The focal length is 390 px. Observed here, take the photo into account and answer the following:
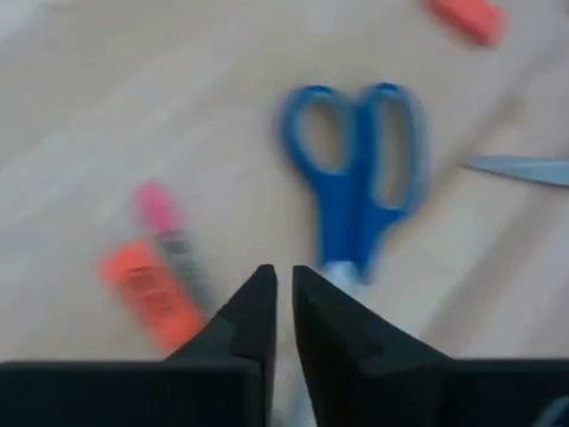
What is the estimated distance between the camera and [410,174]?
20.8cm

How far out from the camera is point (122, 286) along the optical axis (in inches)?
6.09

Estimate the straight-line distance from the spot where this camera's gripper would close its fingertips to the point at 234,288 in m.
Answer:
0.067

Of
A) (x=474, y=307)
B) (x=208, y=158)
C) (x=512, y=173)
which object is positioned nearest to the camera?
(x=208, y=158)

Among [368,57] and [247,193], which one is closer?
[247,193]

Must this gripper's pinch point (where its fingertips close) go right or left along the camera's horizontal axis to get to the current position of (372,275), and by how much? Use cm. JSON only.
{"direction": "right", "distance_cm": 4.2}

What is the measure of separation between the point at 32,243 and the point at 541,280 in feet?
0.839

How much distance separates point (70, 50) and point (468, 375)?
0.195 meters

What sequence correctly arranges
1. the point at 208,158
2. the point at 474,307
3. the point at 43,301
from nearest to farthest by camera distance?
the point at 43,301 < the point at 208,158 < the point at 474,307

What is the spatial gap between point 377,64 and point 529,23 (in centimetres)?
11.5

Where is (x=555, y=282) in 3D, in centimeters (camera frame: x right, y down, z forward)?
(14.9, 3.8, 22.4)

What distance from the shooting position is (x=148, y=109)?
17.3 cm

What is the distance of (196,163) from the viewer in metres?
0.175

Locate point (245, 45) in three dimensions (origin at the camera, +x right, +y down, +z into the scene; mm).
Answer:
(-20, -85, 193)

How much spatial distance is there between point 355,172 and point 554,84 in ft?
0.506

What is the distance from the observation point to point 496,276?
213 mm

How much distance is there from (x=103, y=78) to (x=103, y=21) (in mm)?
29

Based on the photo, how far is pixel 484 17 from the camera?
0.772ft

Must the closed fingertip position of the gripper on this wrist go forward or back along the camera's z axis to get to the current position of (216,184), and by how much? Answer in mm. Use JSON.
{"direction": "forward", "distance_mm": 67}

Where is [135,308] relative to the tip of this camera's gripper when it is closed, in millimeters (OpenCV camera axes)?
(-63, 20, 45)

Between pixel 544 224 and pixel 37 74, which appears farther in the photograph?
pixel 544 224

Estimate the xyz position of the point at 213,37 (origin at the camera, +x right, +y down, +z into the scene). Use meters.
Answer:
(-0.035, -0.088, 0.189)

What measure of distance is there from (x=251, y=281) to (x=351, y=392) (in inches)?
1.50

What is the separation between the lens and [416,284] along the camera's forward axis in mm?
198

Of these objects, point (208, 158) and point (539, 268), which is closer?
point (208, 158)

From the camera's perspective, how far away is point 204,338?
64mm

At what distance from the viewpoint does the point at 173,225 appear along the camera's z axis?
16.8 centimetres
